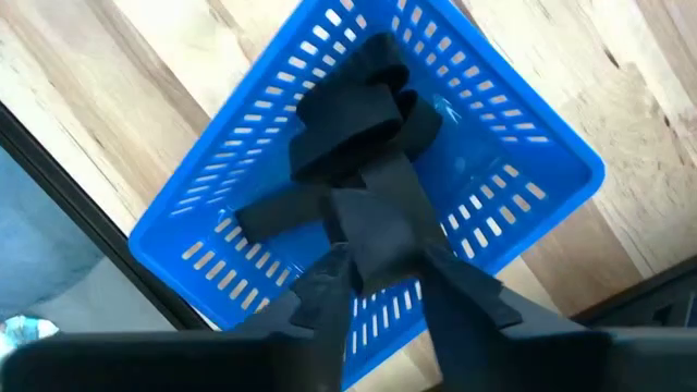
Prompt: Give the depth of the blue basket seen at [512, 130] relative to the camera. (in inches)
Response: Around 5.5 in.

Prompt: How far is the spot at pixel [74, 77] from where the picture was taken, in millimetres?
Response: It's about 189 mm away.

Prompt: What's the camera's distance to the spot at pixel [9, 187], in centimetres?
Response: About 21.5 cm.

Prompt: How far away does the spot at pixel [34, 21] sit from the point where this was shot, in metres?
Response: 0.183 m.

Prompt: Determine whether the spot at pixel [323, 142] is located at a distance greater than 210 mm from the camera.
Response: No.

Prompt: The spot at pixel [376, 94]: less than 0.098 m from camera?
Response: No.

